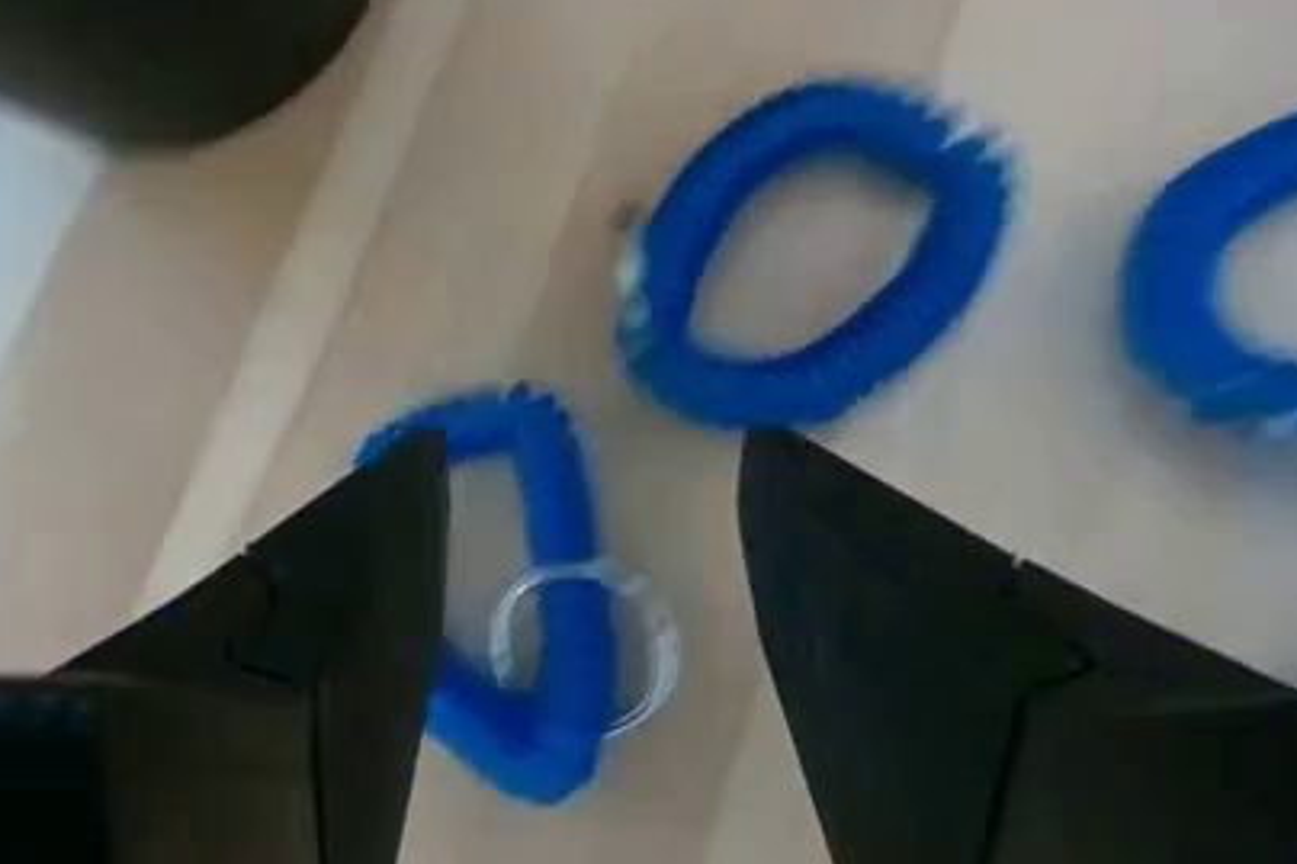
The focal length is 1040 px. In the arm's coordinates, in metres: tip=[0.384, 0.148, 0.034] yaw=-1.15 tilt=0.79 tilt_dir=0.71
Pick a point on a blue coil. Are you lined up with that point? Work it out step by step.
Blue coil: at (521, 737)
Going straight down, the gripper lands at: (661, 544)
Gap right in the picture ≈ -0.019 m
Gap up in the picture ≈ -0.025 m
Picture right, in the arm's axes = (cos(yaw), sin(yaw)) = (cos(-1.15), sin(-1.15)) = (0.408, -0.913)
Picture up, in the arm's axes = (-sin(yaw), cos(yaw)) = (0.913, 0.408)
Move = gap right × picture right + gap up × picture up = -0.019 × (0.408, -0.913) + (-0.025) × (0.913, 0.408) = (-0.031, 0.007) m
Target = tip + move = (0.384, 0.148) + (-0.031, 0.007) = (0.353, 0.155) m
Distance to move = √((-0.031)² + 0.007²) = 0.032 m
Lined up (within 0.02 m)? 0.032 ≥ 0.02, so no
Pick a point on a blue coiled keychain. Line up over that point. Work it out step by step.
Blue coiled keychain: at (858, 117)
Going straight down, the gripper lands at: (661, 544)
Gap right in the picture ≈ 0.033 m
Gap up in the picture ≈ 0.057 m
Picture right, in the arm's axes = (cos(yaw), sin(yaw)) = (cos(-1.15), sin(-1.15)) = (0.408, -0.913)
Picture up, in the arm's axes = (-sin(yaw), cos(yaw)) = (0.913, 0.408)
Move = gap right × picture right + gap up × picture up = 0.033 × (0.408, -0.913) + 0.057 × (0.913, 0.408) = (0.066, -0.007) m
Target = tip + move = (0.384, 0.148) + (0.066, -0.007) = (0.450, 0.141) m
Distance to move = √(0.066² + (-0.007)²) = 0.066 m
Lined up before the move (within 0.02 m)? 0.066 ≥ 0.02, so no
